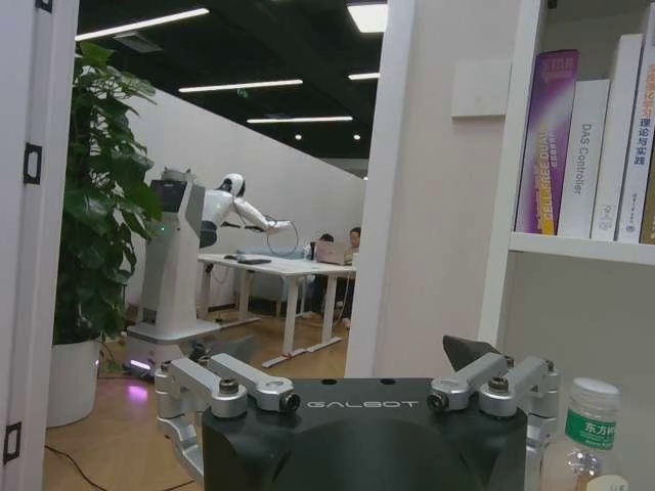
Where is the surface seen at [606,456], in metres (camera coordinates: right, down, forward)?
(0.268, 0.198, 0.384)

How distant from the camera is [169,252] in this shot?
2.433 m

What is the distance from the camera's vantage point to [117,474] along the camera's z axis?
1.613 metres

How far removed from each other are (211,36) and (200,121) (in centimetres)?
260.2

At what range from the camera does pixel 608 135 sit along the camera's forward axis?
410mm

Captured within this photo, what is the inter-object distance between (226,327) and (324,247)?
51.13 inches

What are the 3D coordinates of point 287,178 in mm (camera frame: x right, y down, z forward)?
(-485, -872, 4920)

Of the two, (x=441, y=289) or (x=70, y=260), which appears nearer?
(x=441, y=289)

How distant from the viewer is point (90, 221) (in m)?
1.625

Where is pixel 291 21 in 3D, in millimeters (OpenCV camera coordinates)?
(-417, -2677, 4717)

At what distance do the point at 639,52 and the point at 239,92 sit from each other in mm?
6778

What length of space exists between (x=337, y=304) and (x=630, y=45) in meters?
4.123

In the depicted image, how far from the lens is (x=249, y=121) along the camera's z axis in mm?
6677

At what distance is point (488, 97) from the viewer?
0.634 m

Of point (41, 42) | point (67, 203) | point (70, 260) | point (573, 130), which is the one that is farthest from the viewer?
point (70, 260)

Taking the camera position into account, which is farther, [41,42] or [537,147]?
[41,42]

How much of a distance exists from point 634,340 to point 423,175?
385 millimetres

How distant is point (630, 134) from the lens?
1.317 feet

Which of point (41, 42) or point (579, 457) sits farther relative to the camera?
point (41, 42)

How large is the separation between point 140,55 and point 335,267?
16.822 ft

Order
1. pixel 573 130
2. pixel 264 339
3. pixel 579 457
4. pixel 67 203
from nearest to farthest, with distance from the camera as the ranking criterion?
pixel 579 457 → pixel 573 130 → pixel 67 203 → pixel 264 339

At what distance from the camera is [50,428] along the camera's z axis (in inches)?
74.26

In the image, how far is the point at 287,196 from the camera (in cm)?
492.9
